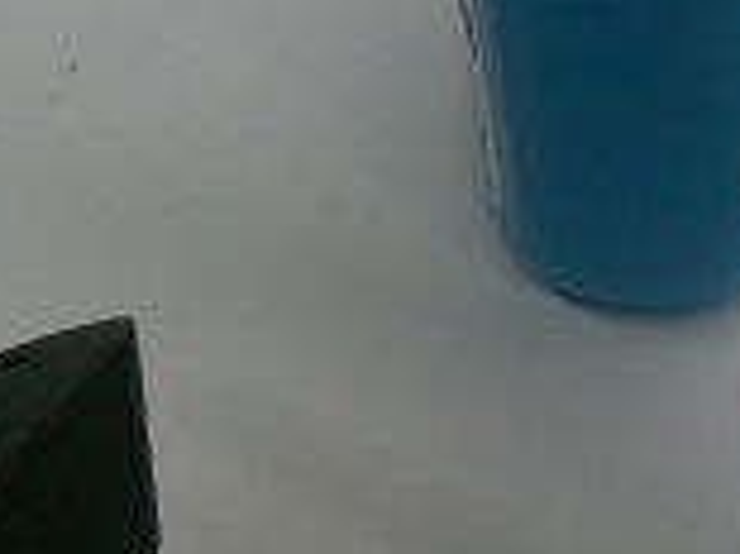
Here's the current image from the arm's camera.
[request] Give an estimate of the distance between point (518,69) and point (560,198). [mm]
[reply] About 21 mm
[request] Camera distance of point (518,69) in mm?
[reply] About 110 mm
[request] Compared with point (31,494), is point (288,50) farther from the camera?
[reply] Yes
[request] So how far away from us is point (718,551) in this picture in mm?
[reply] About 123 mm
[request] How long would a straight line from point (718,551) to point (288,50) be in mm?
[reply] About 113 mm
